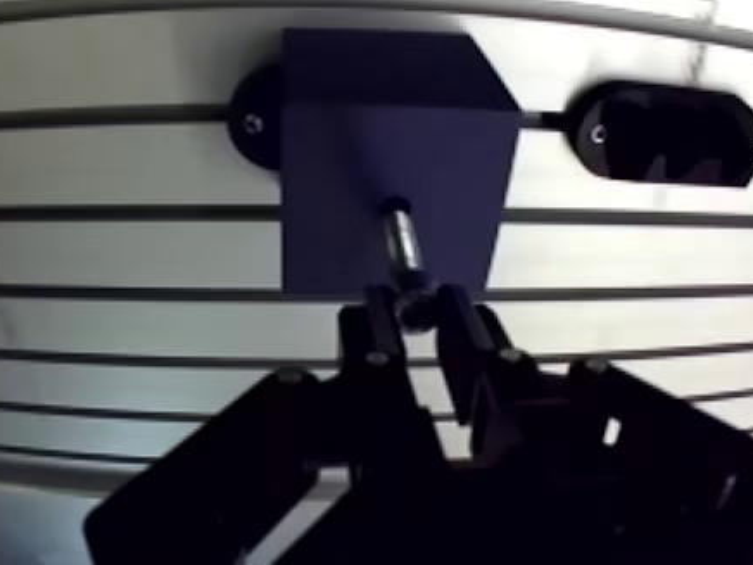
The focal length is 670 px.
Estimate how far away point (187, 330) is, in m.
0.347
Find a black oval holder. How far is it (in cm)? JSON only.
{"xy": [667, 132], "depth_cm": 24.4}
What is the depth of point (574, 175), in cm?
28.5
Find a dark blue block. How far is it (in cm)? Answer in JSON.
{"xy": [389, 140], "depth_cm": 19.8}
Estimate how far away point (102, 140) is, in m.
0.278
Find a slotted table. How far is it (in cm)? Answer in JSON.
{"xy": [0, 244], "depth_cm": 31.3}
